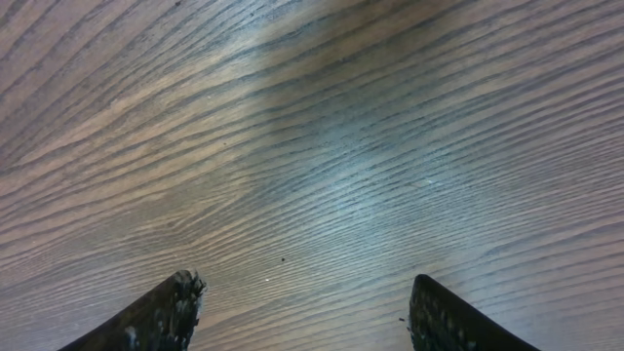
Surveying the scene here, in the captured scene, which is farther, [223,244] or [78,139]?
[223,244]

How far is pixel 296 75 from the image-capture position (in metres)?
0.14

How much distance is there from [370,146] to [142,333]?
0.12 metres

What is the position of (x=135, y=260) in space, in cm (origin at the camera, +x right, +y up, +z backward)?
(-12.2, -6.1, -22.0)

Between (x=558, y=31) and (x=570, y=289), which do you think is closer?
(x=558, y=31)

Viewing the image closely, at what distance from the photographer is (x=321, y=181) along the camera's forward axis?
6.60 inches

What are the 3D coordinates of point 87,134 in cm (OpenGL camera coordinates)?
(-11.7, 2.1, -16.6)

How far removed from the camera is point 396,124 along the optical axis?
0.478 ft

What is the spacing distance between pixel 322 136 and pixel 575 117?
0.364ft

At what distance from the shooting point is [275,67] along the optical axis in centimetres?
13.7

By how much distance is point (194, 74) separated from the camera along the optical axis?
14.2 centimetres

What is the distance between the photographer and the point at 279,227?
18.9 cm

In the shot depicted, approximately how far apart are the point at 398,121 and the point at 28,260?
0.913 ft

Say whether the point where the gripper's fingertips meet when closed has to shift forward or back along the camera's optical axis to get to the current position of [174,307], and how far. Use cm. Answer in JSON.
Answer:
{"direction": "back", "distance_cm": 2.0}

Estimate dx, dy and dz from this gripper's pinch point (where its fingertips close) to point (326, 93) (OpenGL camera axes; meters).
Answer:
(0.008, 0.071, -0.046)

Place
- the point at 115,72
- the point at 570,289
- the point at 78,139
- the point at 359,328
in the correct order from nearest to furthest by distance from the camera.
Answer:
1. the point at 115,72
2. the point at 78,139
3. the point at 570,289
4. the point at 359,328

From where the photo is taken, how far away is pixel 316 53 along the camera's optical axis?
13.2cm

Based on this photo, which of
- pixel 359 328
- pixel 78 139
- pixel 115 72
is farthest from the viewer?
pixel 359 328

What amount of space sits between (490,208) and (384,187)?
58 millimetres

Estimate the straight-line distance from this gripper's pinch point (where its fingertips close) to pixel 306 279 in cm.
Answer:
12.3

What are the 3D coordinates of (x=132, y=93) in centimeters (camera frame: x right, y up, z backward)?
(-8.5, 3.9, -15.0)

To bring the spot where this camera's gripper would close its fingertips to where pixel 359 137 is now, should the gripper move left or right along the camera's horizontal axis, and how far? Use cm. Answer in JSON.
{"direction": "right", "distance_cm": 2.4}

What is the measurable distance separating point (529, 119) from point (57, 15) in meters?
0.21

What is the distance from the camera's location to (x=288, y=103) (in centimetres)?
14.5

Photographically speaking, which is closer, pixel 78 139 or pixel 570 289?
pixel 78 139

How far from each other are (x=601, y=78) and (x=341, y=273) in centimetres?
16.2

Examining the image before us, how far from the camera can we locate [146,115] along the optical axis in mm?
156
